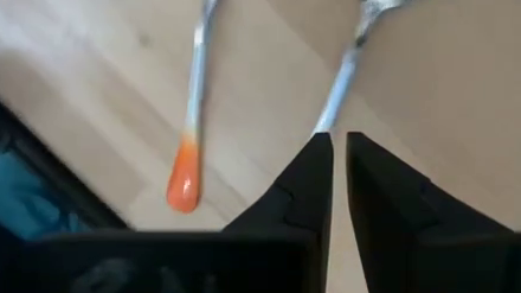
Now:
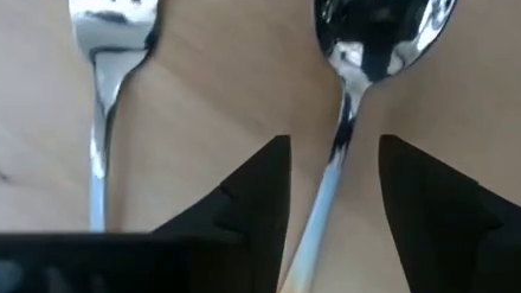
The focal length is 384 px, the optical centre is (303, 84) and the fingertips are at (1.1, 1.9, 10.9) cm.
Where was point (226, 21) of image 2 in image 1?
out of view
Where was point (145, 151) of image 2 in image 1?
[230, 38]
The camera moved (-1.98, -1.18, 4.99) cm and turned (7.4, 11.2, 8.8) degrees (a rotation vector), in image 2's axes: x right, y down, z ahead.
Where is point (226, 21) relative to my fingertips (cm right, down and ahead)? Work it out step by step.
In image 1: out of view, so can't triangulate
Depth by eye ≈ 10.6 cm
Right of the camera = (x - centre x) · depth / focal length = (226 - 303) · 10.6 / 384 = -2.1 cm
Down from the camera = (y - centre y) · depth / focal length = (21 - 84) · 10.6 / 384 = -1.7 cm
From the fingertips = (right, down, depth) - fingertips = (-2.1, -1.7, 10.6) - (1.1, 1.9, 10.9) = (-3.2, -3.6, -0.3) cm
Between the fingers? no
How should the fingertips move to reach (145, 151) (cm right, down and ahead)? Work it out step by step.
In image 1: (230, 38)
Lens distortion: small
Without the rotation = (230, 38) rotated by (-7.4, -11.2, -8.8) degrees = (146, 105)
Shift in y = 105 - 151 = -46 px
Pixels from centre = 105 - 84 = 21 px
Depth = (focal length · move down - pixels from centre · move ahead) / shift = (384 · (-1.18) - 21 · 4.99) / (-46) = (-453.12 - 104.79) / (-46) = -557.91 / (-46) = 12.1 cm
Right of the camera = (x - centre x) · depth / focal length = (145 - 303) · 12.1 / 384 = -5.0 cm
Down from the camera = (y - centre y) · depth / focal length = (151 - 84) · 12.1 / 384 = 2.1 cm
From the fingertips = (right, down, depth) - fingertips = (-5.0, 2.1, 12.1) - (1.1, 1.9, 10.9) = (-6.1, 0.2, 1.2) cm
Between the fingers? no
